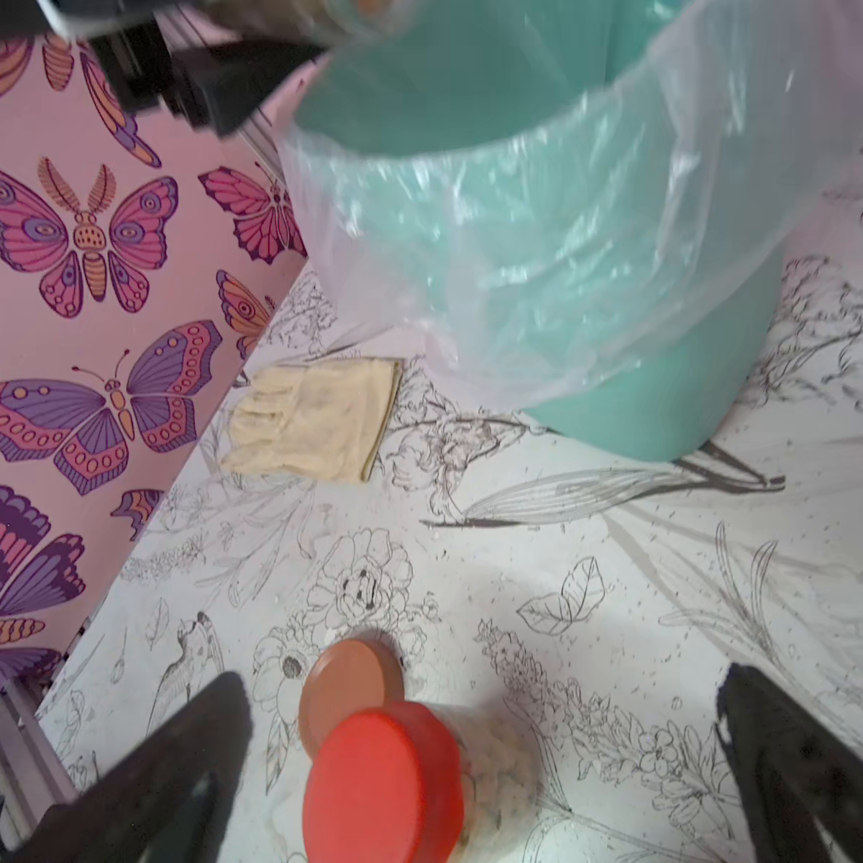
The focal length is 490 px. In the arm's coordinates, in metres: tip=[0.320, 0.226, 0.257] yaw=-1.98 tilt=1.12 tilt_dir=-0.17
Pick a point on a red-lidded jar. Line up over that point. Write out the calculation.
Red-lidded jar: pixel (421, 789)
Going straight down, the gripper lands at: (673, 754)
Error right in the image ≈ -0.084 m
Error up in the image ≈ -0.016 m
Image right, in the arm's axes = (cos(yaw), sin(yaw)) = (cos(-1.98), sin(-1.98)) = (-0.398, -0.917)
Image up, in the arm's axes = (-sin(yaw), cos(yaw)) = (0.917, -0.398)
Move = error right × image right + error up × image up = -0.084 × (-0.398, -0.917) + (-0.016) × (0.917, -0.398) = (0.019, 0.083) m
New position = tip + move = (0.320, 0.226) + (0.019, 0.083) = (0.339, 0.309) m
Distance to move = √(0.019² + 0.083²) = 0.085 m
Already lined up (within 0.02 m)? 0.085 ≥ 0.02, so no
